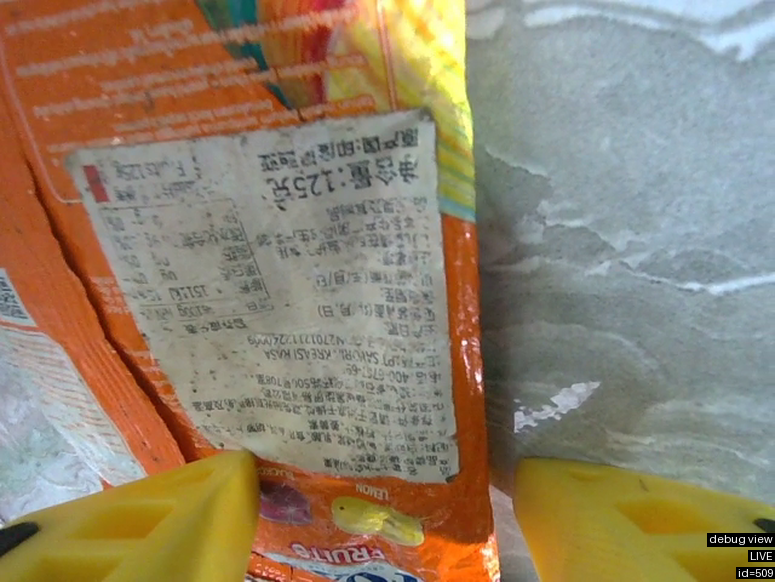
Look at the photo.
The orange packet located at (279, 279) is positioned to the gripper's left.
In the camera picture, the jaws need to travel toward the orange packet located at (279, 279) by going up.
